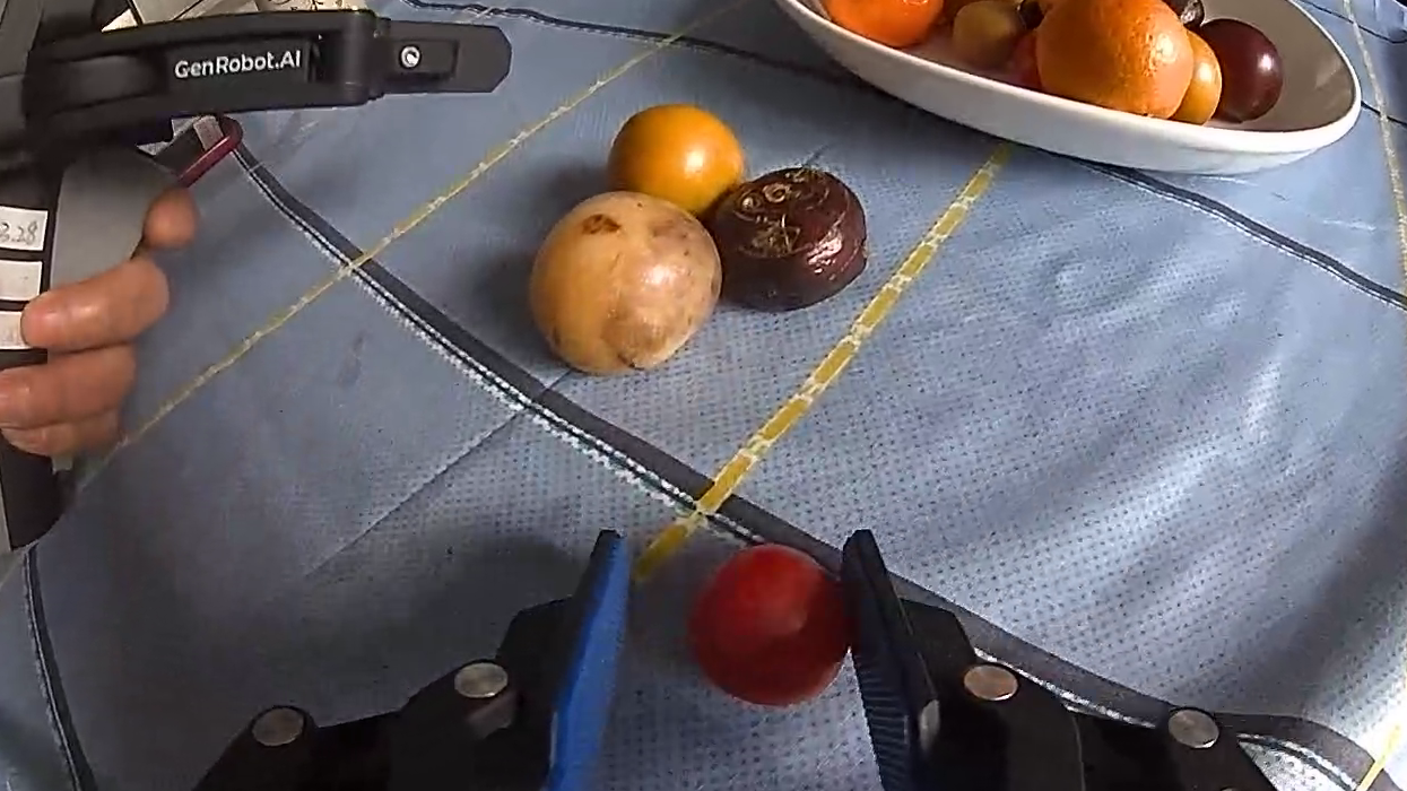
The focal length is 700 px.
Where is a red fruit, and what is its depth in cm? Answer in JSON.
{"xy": [769, 622], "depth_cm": 10.5}
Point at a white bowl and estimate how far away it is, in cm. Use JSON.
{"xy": [1277, 142], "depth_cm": 14.9}
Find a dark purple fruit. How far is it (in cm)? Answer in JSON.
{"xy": [1245, 55], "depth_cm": 17.7}
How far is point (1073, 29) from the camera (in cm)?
15.6
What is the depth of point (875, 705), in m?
0.09
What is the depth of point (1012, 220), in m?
0.19
